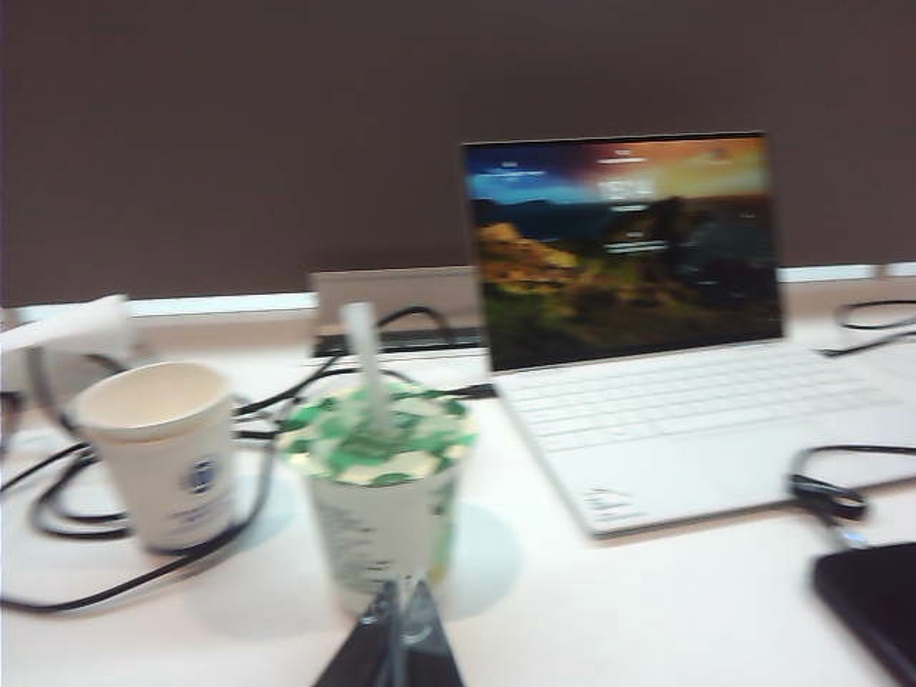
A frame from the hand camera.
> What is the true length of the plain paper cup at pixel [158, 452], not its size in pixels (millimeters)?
103
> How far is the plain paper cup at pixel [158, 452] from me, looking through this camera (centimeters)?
31.5
